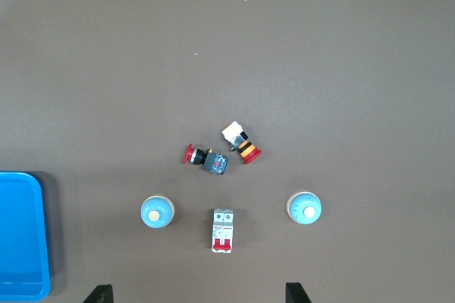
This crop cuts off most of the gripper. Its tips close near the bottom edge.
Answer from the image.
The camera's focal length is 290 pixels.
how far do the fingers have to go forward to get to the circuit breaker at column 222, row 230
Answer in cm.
34.9 cm along the approach axis.
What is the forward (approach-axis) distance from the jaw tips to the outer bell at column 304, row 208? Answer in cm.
The outer bell at column 304, row 208: 37.0 cm.
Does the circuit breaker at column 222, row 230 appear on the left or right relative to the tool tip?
Right, I think.
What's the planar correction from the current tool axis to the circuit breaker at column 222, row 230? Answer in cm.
Go 2.1 cm right and 6.7 cm down.
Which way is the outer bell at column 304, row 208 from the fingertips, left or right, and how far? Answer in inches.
6.7 in right, more or less.
